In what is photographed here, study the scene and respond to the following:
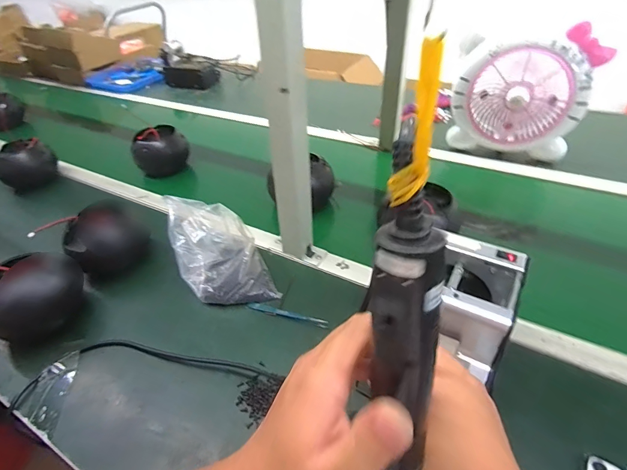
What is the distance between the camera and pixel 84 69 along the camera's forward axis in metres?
1.62

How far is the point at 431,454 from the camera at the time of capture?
0.25 metres

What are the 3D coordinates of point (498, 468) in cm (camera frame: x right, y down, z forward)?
(11.9, 15.2, 25.4)

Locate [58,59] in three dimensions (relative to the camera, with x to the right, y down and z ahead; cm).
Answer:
(-117.2, -80.8, 166.4)

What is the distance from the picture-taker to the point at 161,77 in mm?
1522

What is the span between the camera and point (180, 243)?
586mm

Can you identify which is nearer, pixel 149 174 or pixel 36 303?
pixel 36 303

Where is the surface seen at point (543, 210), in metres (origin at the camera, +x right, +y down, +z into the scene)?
(0.552, -0.060, 0.949)

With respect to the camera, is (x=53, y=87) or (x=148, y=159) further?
(x=53, y=87)

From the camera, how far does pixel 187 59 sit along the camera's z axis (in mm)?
1422

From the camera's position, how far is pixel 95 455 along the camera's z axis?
1.389 ft

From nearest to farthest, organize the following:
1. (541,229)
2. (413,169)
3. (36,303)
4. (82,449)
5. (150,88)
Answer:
(413,169) < (82,449) < (36,303) < (541,229) < (150,88)

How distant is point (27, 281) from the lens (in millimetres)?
555

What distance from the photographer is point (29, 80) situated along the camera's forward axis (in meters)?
1.71

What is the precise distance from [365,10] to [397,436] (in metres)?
2.16

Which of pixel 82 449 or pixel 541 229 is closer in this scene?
pixel 82 449

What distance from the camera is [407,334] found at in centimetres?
18.1

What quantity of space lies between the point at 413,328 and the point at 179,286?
1.758 feet

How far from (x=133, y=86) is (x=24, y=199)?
0.80 metres

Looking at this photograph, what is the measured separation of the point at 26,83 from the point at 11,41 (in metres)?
0.44

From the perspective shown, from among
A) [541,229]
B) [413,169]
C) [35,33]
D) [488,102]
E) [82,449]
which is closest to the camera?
[413,169]

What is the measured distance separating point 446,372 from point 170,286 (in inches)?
19.52

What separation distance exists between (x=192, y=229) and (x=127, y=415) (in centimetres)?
28.7
